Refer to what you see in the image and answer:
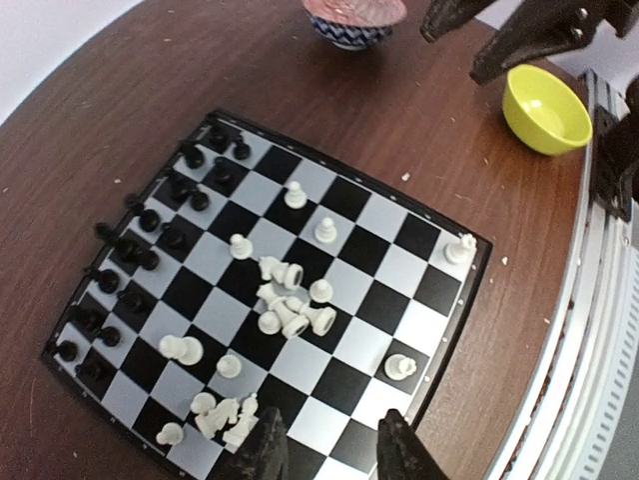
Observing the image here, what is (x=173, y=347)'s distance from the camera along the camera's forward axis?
177mm

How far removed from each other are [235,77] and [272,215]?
0.189 m

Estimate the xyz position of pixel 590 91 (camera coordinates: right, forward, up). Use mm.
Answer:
(420, 386, 254)

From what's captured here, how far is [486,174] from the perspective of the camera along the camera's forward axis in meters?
0.302

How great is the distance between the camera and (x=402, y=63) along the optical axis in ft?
1.156

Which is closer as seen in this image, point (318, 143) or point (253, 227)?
point (253, 227)

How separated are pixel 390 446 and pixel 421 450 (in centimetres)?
1.0

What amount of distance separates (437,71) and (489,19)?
21.5 centimetres

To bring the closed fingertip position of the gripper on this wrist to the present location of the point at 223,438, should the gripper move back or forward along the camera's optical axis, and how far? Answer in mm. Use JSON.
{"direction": "forward", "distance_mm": 91}

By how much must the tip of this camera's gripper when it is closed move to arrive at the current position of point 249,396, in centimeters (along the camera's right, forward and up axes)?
(-5.5, 11.4, -4.5)

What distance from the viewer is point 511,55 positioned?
124 millimetres

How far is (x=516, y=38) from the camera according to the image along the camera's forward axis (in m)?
0.115

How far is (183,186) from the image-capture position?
0.817 ft

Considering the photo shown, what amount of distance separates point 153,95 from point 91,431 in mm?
340

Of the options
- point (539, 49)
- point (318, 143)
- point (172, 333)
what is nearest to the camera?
point (539, 49)

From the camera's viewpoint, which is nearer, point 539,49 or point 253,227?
point 539,49

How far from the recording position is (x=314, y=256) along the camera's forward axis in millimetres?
244

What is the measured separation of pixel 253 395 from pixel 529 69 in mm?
424

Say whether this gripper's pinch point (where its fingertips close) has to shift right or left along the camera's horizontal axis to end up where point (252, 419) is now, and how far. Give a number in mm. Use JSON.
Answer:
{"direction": "left", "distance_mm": 52}

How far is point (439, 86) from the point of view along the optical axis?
34.2cm

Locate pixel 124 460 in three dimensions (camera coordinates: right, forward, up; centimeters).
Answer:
(-16.0, 19.4, -16.4)

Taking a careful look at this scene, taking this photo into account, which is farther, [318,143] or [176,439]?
[318,143]

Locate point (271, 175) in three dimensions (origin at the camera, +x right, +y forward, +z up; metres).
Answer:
(-0.047, 0.266, 0.060)

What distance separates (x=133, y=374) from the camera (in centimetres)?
20.5

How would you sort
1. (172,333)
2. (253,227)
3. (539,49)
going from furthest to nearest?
(253,227), (172,333), (539,49)

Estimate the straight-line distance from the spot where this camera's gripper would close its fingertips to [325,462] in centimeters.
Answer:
13.5

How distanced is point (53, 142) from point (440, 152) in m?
0.434
